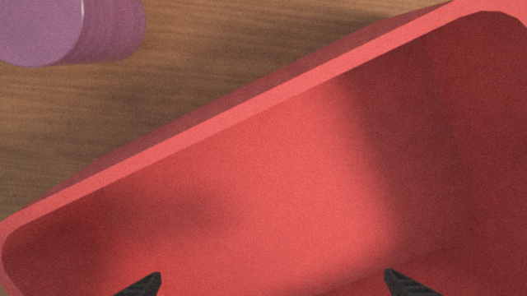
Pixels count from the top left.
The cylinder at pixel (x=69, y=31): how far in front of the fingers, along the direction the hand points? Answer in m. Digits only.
0.015
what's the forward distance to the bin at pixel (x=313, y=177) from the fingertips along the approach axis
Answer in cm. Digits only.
8.4
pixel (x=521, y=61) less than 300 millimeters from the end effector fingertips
yes
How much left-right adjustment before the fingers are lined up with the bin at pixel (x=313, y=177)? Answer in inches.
1.2 right
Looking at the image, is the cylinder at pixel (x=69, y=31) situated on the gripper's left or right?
left
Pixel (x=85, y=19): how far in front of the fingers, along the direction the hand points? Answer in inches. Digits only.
0.7
